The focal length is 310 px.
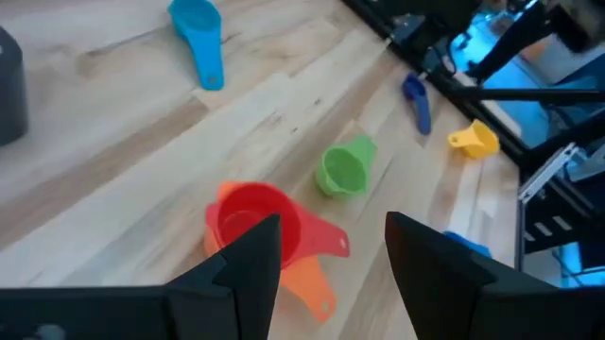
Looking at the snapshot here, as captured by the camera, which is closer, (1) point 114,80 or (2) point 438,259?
(2) point 438,259

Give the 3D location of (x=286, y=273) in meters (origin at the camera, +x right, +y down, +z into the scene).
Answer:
(-0.015, 0.086, 0.262)

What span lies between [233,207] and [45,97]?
202mm

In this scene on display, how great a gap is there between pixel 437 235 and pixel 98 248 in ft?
0.87

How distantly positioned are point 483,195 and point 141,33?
60.9cm

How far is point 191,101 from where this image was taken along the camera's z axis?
1.195ft

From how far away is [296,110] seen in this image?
1.474 ft

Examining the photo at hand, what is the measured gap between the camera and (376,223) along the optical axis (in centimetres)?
41.2

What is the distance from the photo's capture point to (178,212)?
11.55 inches

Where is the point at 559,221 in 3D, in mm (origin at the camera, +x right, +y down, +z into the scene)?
(620, 117, 737)

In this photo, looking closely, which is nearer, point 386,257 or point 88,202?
point 88,202

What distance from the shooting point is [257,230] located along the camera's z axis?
8.9 centimetres

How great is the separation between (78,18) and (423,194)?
0.51 meters

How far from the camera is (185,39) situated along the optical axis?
0.38 m

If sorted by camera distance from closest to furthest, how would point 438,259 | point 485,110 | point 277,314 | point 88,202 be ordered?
point 438,259
point 88,202
point 277,314
point 485,110

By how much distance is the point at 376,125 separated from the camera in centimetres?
52.4

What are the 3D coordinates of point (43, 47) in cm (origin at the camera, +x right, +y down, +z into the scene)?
(-26.4, -12.7, 30.5)

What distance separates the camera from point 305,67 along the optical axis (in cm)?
51.1

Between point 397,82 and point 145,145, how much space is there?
1.665 feet

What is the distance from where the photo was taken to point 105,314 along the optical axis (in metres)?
0.04

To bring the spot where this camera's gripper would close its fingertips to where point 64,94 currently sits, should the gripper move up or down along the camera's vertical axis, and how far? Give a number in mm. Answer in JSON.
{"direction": "up", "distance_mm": 95}

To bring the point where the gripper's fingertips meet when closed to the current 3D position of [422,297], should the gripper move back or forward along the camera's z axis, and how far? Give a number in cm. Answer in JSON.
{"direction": "back", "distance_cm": 3.0}

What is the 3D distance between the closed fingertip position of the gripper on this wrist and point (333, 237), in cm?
20.3

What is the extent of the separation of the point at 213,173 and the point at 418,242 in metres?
0.28

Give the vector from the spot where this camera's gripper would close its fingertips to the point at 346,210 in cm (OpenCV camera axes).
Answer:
(4.4, 2.9, 29.0)

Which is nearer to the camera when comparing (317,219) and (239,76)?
(317,219)

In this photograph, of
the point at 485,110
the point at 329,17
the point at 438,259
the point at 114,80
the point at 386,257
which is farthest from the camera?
the point at 485,110
